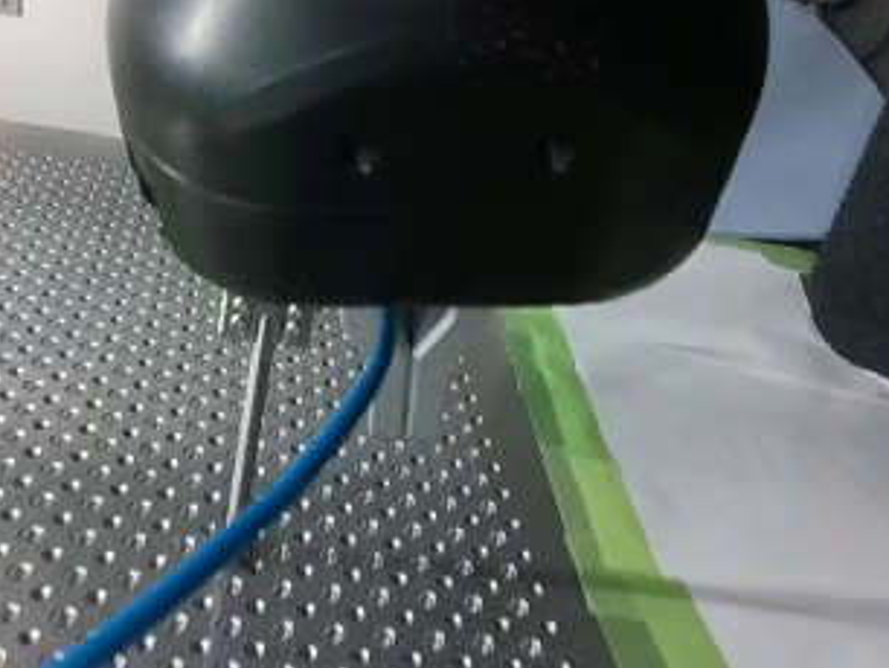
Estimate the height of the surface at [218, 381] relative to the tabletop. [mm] Measured up from the tabletop, the surface at [218, 381] is at 0 millimetres.
